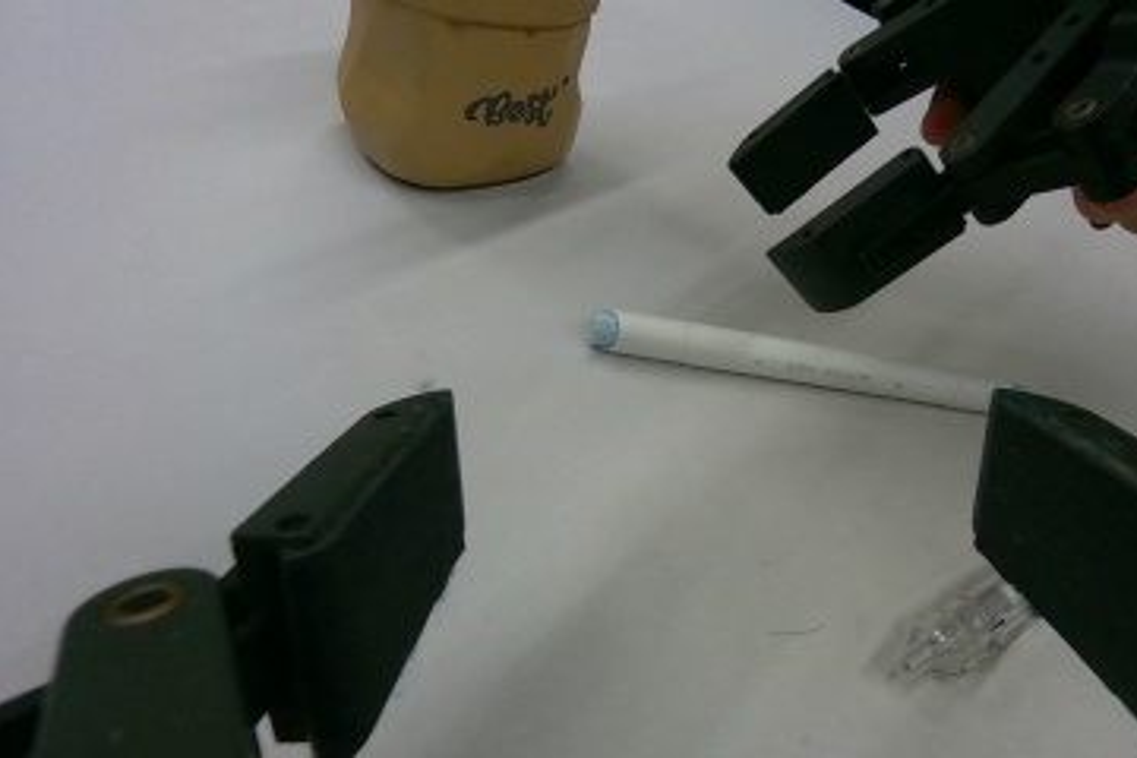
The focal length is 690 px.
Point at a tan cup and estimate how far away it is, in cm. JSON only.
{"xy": [459, 67], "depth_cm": 20.7}
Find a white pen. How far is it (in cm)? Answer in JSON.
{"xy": [639, 336], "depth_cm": 19.9}
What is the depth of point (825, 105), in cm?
19.6
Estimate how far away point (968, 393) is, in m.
0.223
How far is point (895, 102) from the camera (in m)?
0.197
